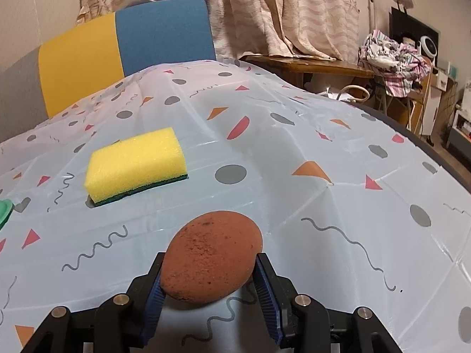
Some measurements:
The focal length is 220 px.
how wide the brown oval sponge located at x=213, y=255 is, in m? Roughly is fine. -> Maybe 0.05 meters.
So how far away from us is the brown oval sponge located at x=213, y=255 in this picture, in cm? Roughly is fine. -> About 10 centimeters.
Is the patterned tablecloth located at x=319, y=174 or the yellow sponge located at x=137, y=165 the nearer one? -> The patterned tablecloth is closer to the camera.
